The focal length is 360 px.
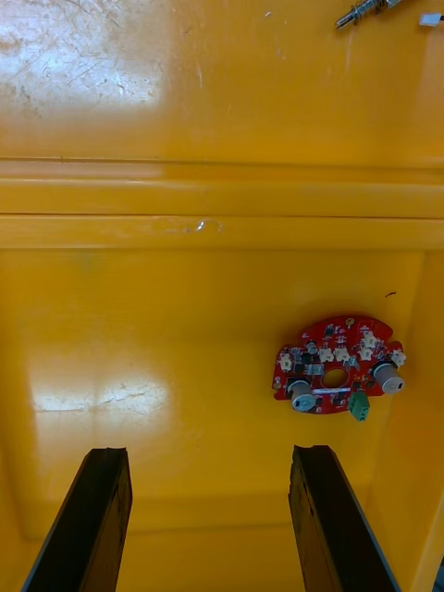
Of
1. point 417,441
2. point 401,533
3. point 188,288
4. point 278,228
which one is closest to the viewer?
point 278,228

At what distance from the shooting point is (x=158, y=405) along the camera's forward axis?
27.0 centimetres

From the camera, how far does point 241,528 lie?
1.055 feet

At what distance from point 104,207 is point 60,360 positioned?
0.458 ft

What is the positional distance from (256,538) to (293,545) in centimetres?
3.3

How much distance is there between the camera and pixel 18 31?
18.3cm

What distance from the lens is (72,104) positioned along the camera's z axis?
0.197 metres

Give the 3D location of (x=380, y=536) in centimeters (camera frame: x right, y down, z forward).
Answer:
(14.5, 21.6, 31.0)

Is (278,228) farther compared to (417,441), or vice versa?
(417,441)

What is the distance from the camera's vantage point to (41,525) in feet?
1.004

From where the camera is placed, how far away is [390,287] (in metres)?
0.249

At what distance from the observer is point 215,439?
0.937ft

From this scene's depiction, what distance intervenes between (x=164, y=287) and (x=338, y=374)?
0.141 m

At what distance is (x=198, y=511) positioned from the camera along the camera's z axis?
31.3 centimetres

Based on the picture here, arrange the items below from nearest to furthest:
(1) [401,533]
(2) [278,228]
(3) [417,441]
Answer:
(2) [278,228], (3) [417,441], (1) [401,533]

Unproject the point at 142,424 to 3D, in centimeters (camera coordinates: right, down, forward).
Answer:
(-5.3, 10.4, 27.5)

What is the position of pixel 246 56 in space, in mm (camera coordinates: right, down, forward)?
(18, -124, 194)

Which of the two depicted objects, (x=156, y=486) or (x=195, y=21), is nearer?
(x=195, y=21)

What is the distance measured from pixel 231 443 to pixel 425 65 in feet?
0.930

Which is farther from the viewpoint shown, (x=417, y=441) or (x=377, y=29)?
(x=417, y=441)

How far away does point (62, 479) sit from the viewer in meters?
0.290

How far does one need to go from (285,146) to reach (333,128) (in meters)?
0.030

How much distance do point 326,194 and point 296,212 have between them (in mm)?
15
